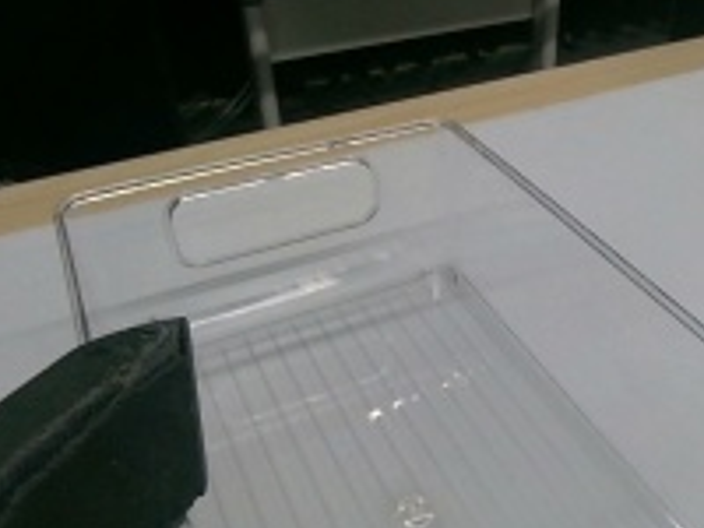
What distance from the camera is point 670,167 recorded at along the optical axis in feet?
1.440

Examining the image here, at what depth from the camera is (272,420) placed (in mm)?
305

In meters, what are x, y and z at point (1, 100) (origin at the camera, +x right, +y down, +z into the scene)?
(-0.601, -0.286, 1.504)

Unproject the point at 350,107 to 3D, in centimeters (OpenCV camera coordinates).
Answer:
(0.5, -41.5, 209.0)

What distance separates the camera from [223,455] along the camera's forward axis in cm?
29.4

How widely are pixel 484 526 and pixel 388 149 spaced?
0.162m

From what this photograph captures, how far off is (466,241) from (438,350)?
0.263 feet

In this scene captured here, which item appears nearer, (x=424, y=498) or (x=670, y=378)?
(x=670, y=378)

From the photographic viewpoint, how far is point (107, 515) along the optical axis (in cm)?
7.3

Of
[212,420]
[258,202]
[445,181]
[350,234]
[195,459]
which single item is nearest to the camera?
[195,459]

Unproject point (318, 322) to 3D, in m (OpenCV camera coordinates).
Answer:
(-0.013, 0.026, 0.351)

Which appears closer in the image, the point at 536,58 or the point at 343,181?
the point at 343,181

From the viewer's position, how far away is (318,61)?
218.4cm

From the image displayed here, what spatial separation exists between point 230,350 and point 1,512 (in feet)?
0.925

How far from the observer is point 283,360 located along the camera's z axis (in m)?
0.332

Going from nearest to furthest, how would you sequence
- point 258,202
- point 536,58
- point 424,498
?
point 424,498 < point 258,202 < point 536,58

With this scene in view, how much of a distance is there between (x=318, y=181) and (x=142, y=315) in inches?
5.26

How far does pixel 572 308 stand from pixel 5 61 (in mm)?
1388

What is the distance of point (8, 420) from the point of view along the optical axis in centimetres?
7.1

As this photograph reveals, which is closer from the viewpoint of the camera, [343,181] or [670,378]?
[670,378]

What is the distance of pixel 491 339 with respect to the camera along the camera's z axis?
12.91 inches

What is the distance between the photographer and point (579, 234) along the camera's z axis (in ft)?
0.842

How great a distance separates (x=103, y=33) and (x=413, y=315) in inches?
49.26
